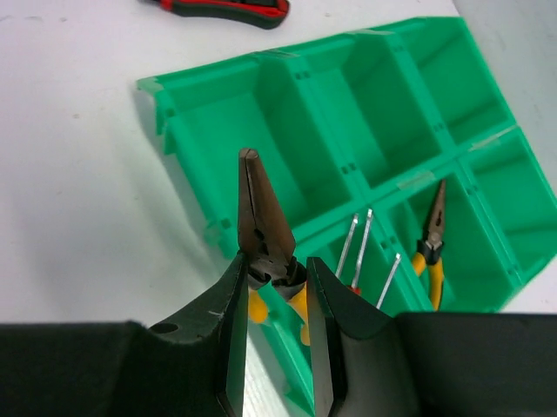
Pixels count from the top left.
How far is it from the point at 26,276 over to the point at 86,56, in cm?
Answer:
About 19.3 cm
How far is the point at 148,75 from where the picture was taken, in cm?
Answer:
About 31.7 cm
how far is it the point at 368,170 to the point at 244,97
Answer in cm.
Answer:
About 15.7 cm
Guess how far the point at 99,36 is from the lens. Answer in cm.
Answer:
About 30.7 cm
